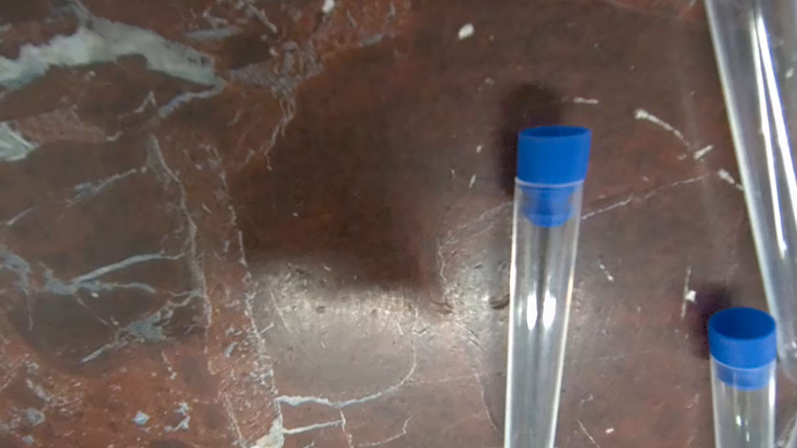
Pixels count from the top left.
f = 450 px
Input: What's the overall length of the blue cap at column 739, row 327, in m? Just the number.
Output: 0.022
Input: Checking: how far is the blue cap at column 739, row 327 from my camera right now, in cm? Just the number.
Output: 12.7
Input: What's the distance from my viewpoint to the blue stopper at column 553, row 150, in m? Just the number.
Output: 0.097
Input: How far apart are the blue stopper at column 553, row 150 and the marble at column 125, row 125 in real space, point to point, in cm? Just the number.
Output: 9.5
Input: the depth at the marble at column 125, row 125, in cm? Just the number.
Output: 10.1
